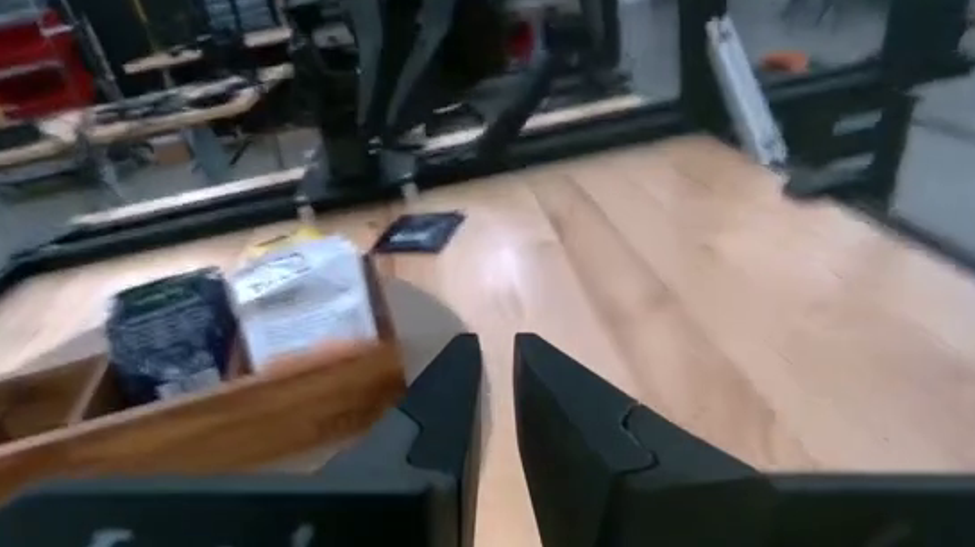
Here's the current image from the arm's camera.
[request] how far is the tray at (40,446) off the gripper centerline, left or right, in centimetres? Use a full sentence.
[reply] Relative to the jaws, the side-to-side position of the tray at (40,446) is 19.7 cm to the left.
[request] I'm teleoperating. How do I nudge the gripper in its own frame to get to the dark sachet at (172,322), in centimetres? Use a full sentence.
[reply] You'd move 15.8 cm to the left, 8.2 cm down and 18.6 cm forward.
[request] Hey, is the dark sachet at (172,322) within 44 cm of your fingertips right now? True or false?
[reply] True
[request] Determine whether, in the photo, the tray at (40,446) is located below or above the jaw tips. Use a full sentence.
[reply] In the photo, the tray at (40,446) is below the jaw tips.
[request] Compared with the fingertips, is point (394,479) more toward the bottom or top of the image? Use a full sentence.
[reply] Point (394,479) is nearer the bottom of the image than the fingertips.
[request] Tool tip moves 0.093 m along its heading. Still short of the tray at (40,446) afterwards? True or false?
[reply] True
